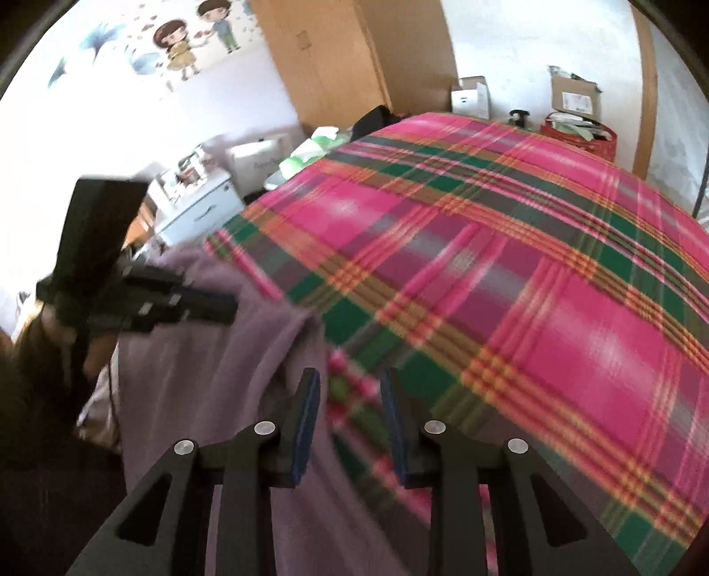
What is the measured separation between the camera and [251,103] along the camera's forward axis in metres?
1.186

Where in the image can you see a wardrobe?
[346,58]

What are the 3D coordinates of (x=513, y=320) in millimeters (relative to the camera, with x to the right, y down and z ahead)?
(110, 11, 165)

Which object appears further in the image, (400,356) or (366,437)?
(400,356)

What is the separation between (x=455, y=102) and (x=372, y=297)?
1355mm

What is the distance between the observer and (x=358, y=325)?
0.201 m

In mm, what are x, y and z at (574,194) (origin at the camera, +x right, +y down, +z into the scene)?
(253, -126, 217)

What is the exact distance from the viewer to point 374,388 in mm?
168

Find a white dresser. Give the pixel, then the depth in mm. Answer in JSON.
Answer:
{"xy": [199, 208], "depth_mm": 969}

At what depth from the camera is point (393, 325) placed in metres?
0.192

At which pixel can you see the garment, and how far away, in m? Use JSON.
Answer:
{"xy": [199, 398], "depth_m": 0.190}

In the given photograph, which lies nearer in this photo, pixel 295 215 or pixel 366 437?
pixel 366 437

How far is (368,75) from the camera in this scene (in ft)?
2.638

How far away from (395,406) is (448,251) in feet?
0.536

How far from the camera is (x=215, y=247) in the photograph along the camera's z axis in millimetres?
342

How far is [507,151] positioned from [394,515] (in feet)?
1.406

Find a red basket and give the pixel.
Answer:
[581,131]

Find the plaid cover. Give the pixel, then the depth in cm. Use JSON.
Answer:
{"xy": [531, 265], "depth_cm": 18.5}

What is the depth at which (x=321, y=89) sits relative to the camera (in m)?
1.044

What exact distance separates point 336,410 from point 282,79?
5.833ft

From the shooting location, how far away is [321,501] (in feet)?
0.403

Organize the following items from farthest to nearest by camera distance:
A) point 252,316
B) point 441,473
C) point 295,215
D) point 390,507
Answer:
point 295,215, point 252,316, point 390,507, point 441,473
